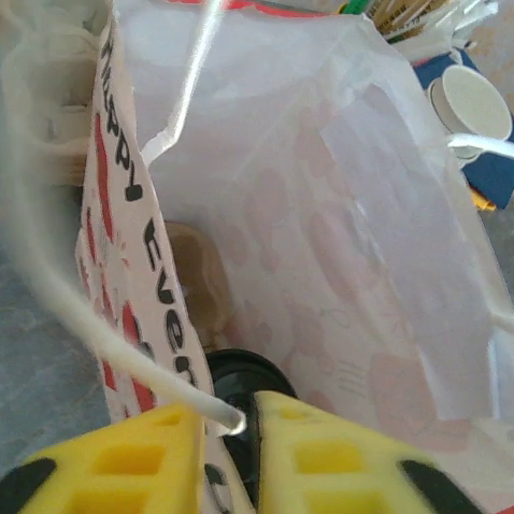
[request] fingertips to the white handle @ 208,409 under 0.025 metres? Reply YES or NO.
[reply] YES.
